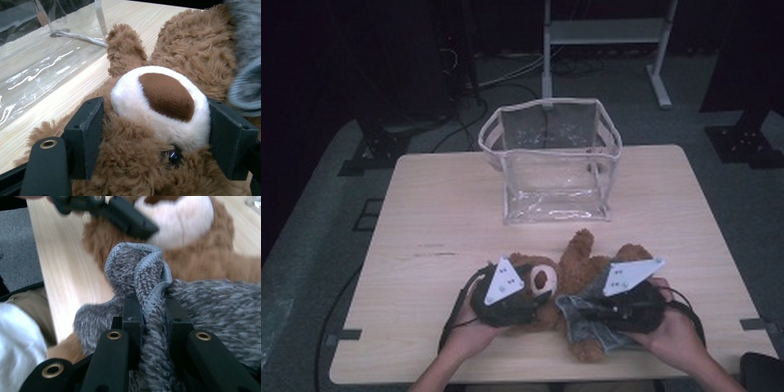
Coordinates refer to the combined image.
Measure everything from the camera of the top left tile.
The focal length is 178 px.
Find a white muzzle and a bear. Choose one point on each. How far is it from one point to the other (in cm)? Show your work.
White muzzle: pixel (167, 98), depth ≈ 8.7 cm
Bear: pixel (125, 135), depth ≈ 8.7 cm
Gap in the image plane ≈ 2.7 cm
Depth gap = 8.7 - 8.7 = 0.0 cm
Total distance = sqrt(gap in the image plane^2 + depth gap^2) = sqrt(2.7^2 + 0.0^2) = 2.7 cm
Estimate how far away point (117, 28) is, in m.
0.19
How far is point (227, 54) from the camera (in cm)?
13.1
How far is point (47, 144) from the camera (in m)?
0.07
